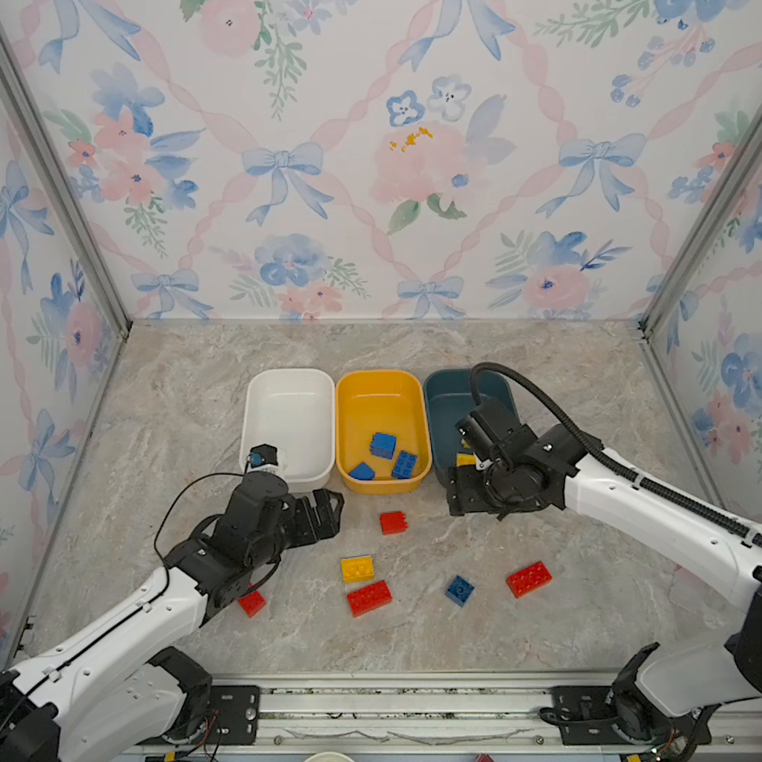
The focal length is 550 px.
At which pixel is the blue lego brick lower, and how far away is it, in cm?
(383, 445), 101.2 cm
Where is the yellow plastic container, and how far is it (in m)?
(395, 403), 1.081 m
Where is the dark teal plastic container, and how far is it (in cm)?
(452, 394), 109.4 cm
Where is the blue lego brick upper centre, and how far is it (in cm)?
(405, 463), 98.6 cm
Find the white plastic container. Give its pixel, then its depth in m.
(293, 409), 1.093 m
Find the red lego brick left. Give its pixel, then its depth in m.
(252, 603), 0.839 m
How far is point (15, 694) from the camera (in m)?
0.434
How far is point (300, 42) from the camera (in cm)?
83.6
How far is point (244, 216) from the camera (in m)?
1.065
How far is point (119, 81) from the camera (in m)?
0.870
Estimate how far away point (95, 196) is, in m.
1.026
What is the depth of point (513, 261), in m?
1.149
